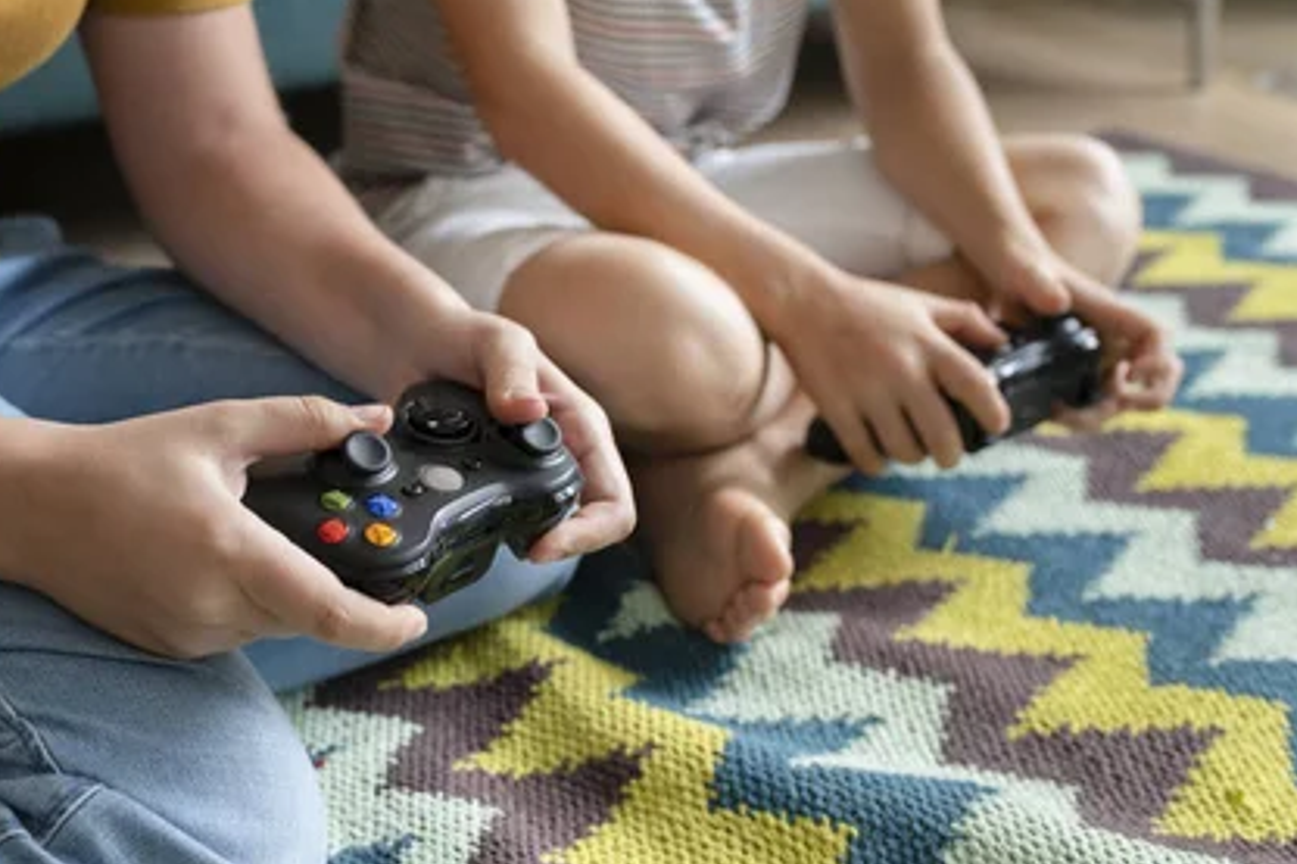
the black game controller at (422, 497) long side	14 cm.
